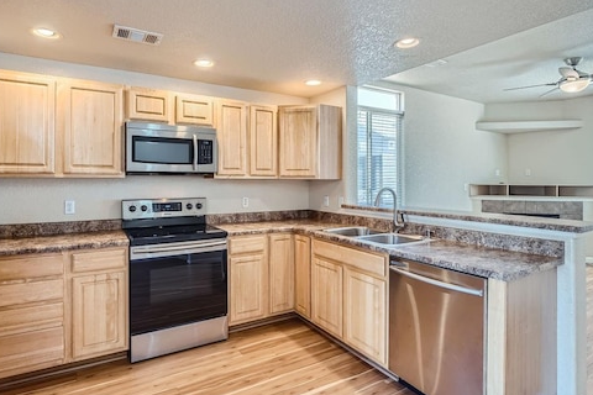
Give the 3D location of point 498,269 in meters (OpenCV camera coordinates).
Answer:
(1.03, 0.36, 1.87)

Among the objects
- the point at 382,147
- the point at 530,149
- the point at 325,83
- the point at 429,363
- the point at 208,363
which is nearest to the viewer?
the point at 429,363

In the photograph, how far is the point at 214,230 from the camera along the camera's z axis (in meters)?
3.13

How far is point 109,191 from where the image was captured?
3.08m

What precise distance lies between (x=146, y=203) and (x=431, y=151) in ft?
13.8

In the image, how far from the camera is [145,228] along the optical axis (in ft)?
10.4

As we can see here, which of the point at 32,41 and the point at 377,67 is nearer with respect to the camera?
the point at 32,41

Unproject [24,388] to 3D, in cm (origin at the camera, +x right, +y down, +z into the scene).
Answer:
(-184, 128, 238)

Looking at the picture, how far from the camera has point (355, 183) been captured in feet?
12.6

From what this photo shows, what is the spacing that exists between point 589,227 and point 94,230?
3548 millimetres

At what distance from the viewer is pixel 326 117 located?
12.1 ft

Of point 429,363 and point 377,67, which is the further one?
point 377,67

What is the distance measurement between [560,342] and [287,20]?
2.52 meters

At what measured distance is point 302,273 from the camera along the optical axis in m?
3.41

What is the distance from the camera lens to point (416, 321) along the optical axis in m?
2.29

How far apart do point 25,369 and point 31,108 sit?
183 cm

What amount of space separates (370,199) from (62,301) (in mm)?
3625

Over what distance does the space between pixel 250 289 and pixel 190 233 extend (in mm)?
775

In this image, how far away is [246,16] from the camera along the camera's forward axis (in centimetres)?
207

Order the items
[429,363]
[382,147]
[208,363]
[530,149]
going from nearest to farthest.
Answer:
[429,363] → [208,363] → [382,147] → [530,149]

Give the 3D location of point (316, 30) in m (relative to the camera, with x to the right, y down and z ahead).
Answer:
(0.13, -1.14, 2.30)

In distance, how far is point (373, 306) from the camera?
260 cm
